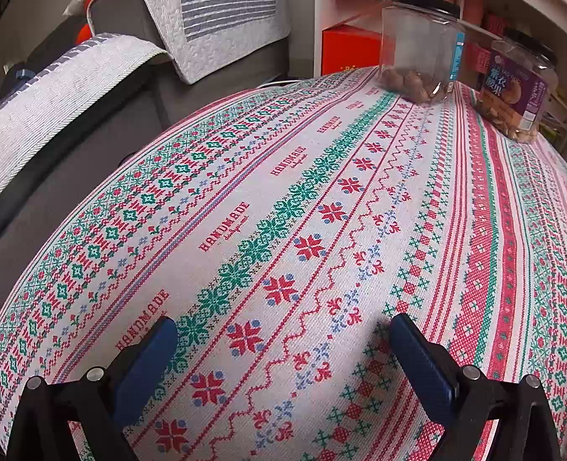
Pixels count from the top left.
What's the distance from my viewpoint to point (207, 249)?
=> 5.4in
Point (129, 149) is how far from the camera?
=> 17.2in
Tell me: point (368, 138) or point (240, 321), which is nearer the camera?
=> point (240, 321)
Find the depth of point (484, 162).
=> 7.7in
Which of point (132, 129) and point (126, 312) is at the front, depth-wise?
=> point (126, 312)
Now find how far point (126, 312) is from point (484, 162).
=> 12.5in
